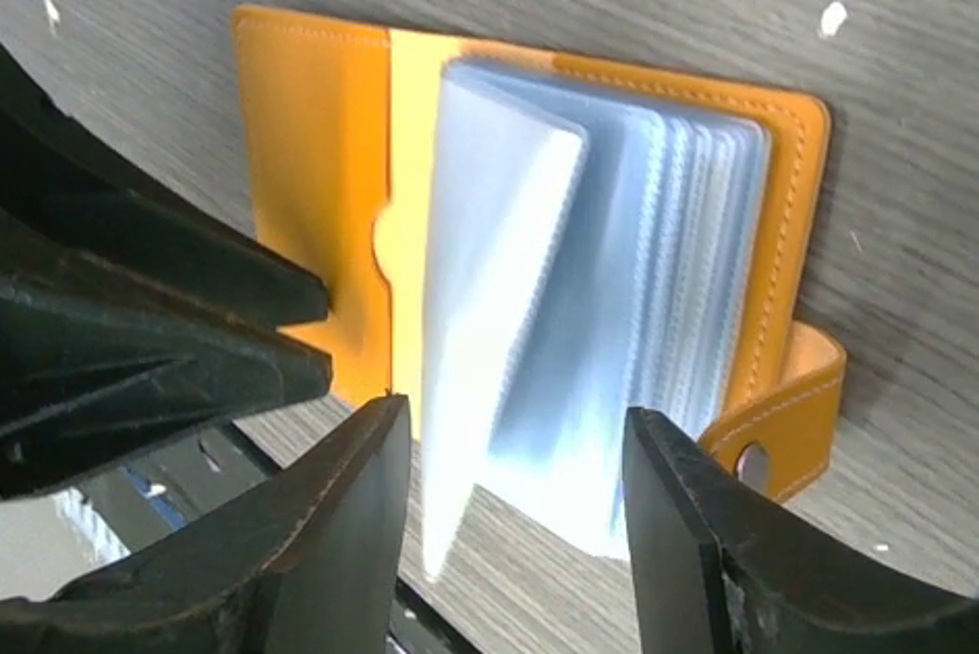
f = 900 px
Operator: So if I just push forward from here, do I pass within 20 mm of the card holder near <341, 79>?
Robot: no
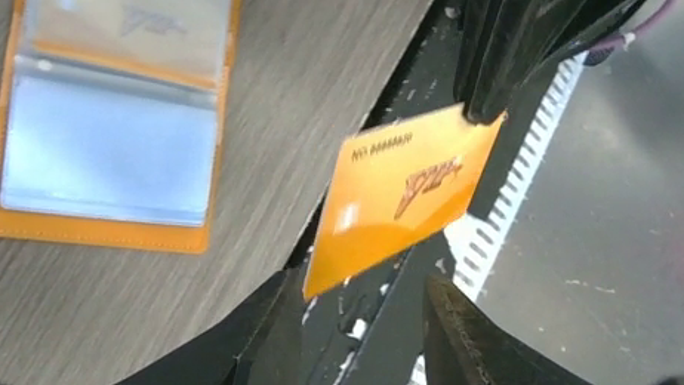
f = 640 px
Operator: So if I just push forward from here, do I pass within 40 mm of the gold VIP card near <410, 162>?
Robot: yes
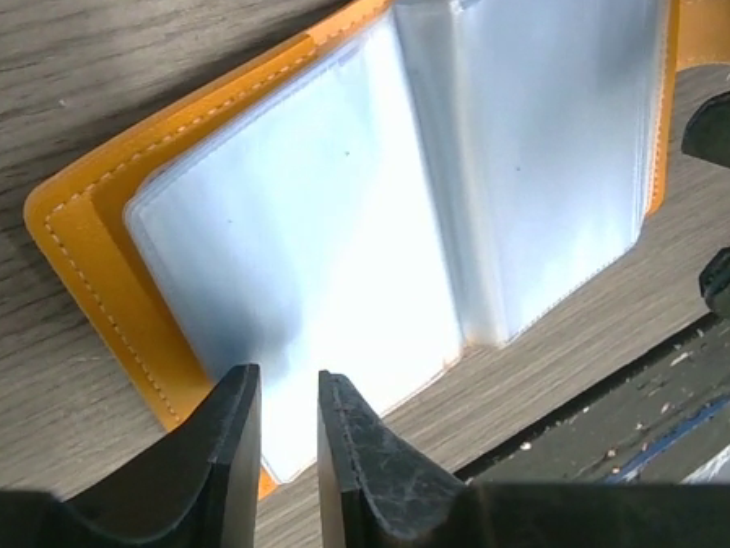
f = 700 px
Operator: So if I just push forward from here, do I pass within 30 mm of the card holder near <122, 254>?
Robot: no
